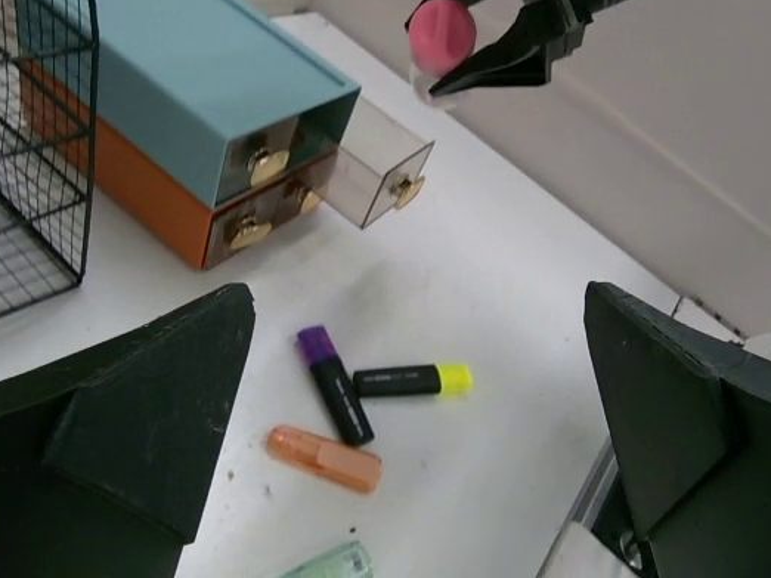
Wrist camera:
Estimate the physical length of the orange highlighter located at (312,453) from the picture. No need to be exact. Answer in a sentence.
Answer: Measured end to end, the orange highlighter located at (312,453) is approximately 9 cm.
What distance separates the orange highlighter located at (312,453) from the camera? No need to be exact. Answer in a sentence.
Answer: The range from the camera to the orange highlighter located at (312,453) is 41 cm.
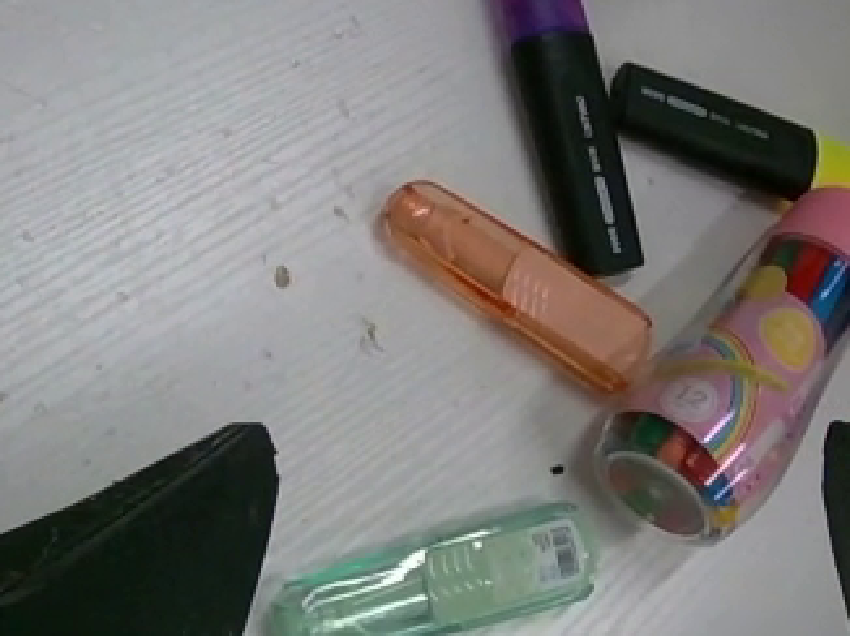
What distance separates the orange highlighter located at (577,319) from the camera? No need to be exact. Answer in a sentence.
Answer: The range from the camera to the orange highlighter located at (577,319) is 29 cm.
